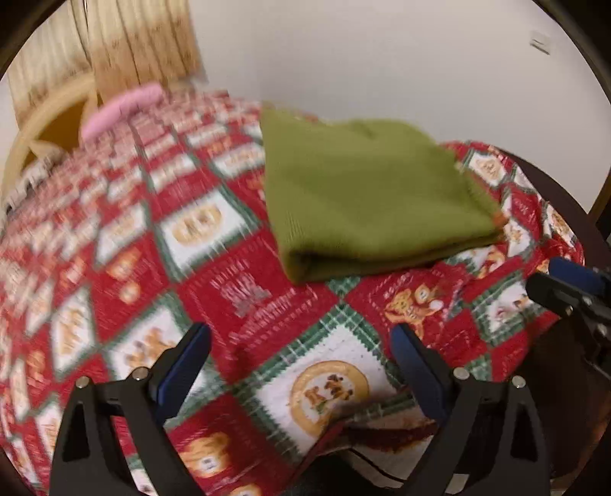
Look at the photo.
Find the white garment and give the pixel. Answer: not visible
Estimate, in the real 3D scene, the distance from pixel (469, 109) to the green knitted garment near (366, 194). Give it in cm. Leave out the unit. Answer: 103.5
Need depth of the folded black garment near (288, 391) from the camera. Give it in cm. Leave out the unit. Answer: not visible
